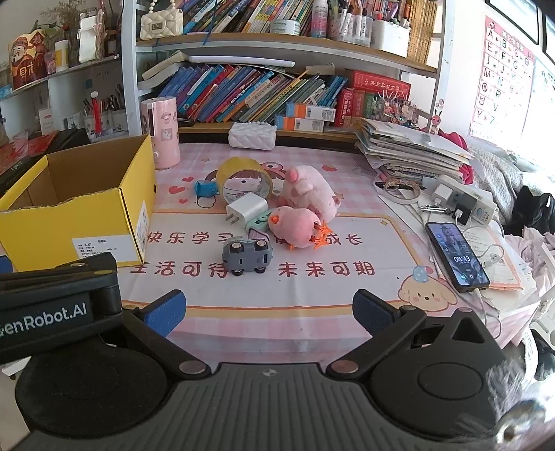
The scene depth at the pink cylinder seen at (x=160, y=132) is 510 millimeters.
Depth-wise, of the grey toy car seen at (x=247, y=257) and the white quilted pouch seen at (x=252, y=135), the nearer is the grey toy car.
Of the white charger seen at (x=245, y=210) and the open yellow cardboard box seen at (x=75, y=212), the one with the larger depth is the white charger.
In camera coordinates, the small pink plush seen at (x=295, y=226) has a depth of 344 millimeters.
The image puts the larger pink plush pig seen at (x=309, y=191) at a depth of 398 millimeters.
A straight line from the small pink plush seen at (x=295, y=226) to the white charger seen at (x=245, y=210) would be 89 millimeters long.
In the comparison between the surface at (x=433, y=44) and the phone seen at (x=458, y=257), the closer to the camera is the phone seen at (x=458, y=257).
From the viewpoint of this photo, the surface at (x=196, y=119) is 758 millimeters away.
